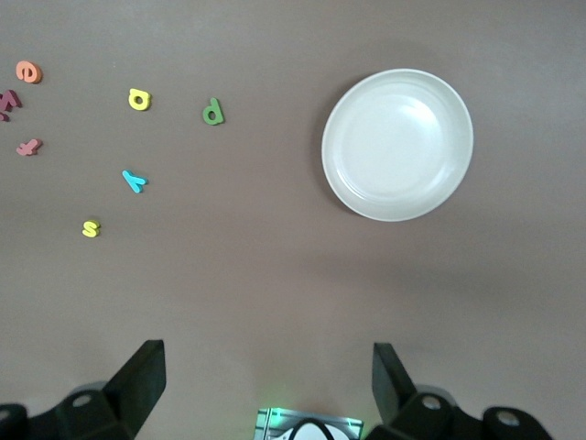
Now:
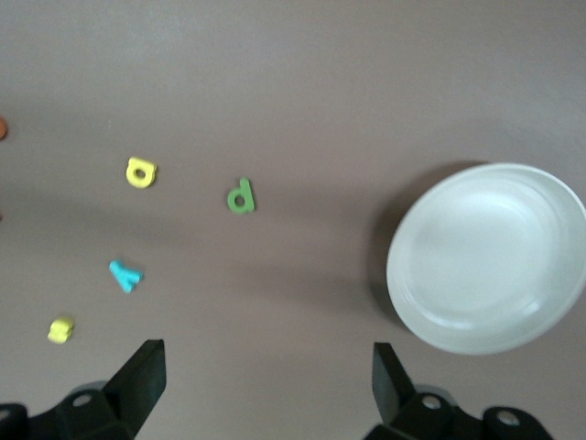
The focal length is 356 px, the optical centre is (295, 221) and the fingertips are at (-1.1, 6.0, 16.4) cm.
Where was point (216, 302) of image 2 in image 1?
[203, 196]
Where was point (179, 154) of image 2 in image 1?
[166, 83]
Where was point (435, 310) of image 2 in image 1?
[368, 192]
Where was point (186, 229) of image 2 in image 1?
[175, 140]
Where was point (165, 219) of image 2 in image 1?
[159, 134]
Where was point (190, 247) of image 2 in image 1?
[180, 154]
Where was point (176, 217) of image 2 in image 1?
[167, 132]
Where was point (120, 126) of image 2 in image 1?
[121, 65]
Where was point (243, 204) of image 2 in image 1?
[215, 118]
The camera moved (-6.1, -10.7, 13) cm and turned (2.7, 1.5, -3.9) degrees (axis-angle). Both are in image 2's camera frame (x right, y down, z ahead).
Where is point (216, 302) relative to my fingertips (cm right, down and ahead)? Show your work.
Same point in image 1: (203, 196)
Lens distortion: small
With the camera's turn undone = (203, 196) rotated by (-2.7, -1.5, 3.9) degrees = (195, 206)
Shift in y = 206 - 302 = -96 px
Pixels from centre = 206 - 221 = -15 px
Depth = (focal length * move down - pixels from centre * move ahead) / shift = (356 * (-10.7) - (-15) * 13) / (-96) = (-3809.2 - (-195)) / (-96) = -3614.2 / (-96) = 37.6 cm
Right of the camera = (x - centre x) * depth / focal length = (216 - 295) * 37.6 / 356 = -8.3 cm
Down from the camera = (y - centre y) * depth / focal length = (302 - 221) * 37.6 / 356 = 8.6 cm
Offset = (right, down, depth) - fingertips = (-8.3, 8.6, 37.6) - (-1.1, 6.0, 16.4) = (-7.2, 2.6, 21.2) cm
If I closed now, would that point be between the fingertips? no
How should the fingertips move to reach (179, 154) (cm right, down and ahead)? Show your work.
Same point in image 1: (166, 83)
Lens distortion: small
With the camera's turn undone = (166, 83) rotated by (-2.7, -1.5, 3.9) degrees = (167, 92)
Shift in y = 92 - 154 = -62 px
Pixels from centre = 92 - 221 = -129 px
Depth = (focal length * move down - pixels from centre * move ahead) / shift = (356 * (-10.7) - (-129) * 13) / (-62) = (-3809.2 - (-1677)) / (-62) = -2132.2 / (-62) = 34.4 cm
Right of the camera = (x - centre x) * depth / focal length = (179 - 295) * 34.4 / 356 = -11.2 cm
Down from the camera = (y - centre y) * depth / focal length = (154 - 221) * 34.4 / 356 = -6.5 cm
Offset = (right, down, depth) - fingertips = (-11.2, -6.5, 34.4) - (-1.1, 6.0, 16.4) = (-10.1, -12.5, 18.0) cm
If I closed now, would that point be between the fingertips? no
